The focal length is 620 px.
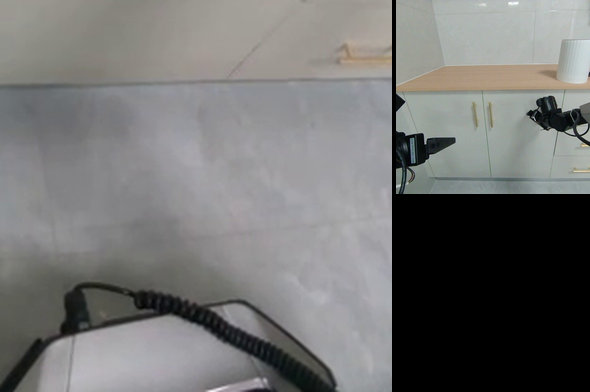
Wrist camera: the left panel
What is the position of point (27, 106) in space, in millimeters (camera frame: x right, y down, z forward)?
(-248, -130, 891)

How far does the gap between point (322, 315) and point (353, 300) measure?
68 mm

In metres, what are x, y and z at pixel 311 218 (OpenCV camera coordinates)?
(0.188, 0.038, 1.056)

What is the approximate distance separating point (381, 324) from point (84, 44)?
0.670 metres

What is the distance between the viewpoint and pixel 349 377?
3.270 feet

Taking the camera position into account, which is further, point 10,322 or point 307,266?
point 307,266

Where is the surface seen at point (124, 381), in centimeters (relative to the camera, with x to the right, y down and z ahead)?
(-7.3, 18.5, 61.2)

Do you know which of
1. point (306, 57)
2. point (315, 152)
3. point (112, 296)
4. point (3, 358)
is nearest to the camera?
point (112, 296)

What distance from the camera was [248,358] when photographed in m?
0.686

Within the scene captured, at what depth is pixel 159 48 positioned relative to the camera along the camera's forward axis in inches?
30.62

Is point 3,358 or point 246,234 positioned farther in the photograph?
point 246,234

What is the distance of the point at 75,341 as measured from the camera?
0.606 meters

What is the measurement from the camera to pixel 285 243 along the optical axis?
40.18 inches

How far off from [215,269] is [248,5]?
15.90 inches

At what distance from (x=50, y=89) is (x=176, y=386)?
49.5 centimetres

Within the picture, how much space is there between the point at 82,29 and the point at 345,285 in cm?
61.4

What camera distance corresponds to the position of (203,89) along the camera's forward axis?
1.033m

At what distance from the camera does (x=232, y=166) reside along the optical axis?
1019 millimetres

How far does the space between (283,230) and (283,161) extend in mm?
119

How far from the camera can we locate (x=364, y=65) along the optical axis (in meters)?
0.991

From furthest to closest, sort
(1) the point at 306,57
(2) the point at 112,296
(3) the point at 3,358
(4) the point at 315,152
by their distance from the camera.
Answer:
(4) the point at 315,152, (1) the point at 306,57, (3) the point at 3,358, (2) the point at 112,296

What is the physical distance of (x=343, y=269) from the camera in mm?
1055

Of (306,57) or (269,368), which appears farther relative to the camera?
(306,57)
